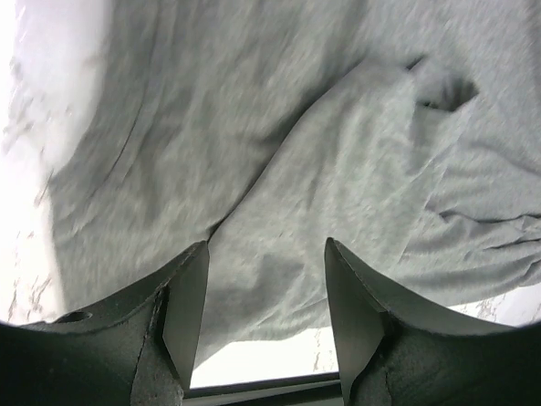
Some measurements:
Is it point (410, 305) or point (472, 140) that's closer to the camera?
=> point (410, 305)
Could you work out the distance between point (410, 305) and point (351, 220) in centimetres?
=> approx. 18.7 cm
what depth is point (190, 237) at
(in centimetres)
=> approx. 21.2 cm
how far between point (181, 151) and point (472, 140)
(in centimetres)
=> approx. 23.5 cm
How far off is point (181, 151) from whoever took this picture in centimetres?
=> approx. 18.8 cm
If I'm looking through this camera, how far away is point (59, 191) in centimetres?
=> approx. 17.0 cm
What's the distance from my viewpoint to point (370, 245) in centimetres?
=> approx. 28.7 cm
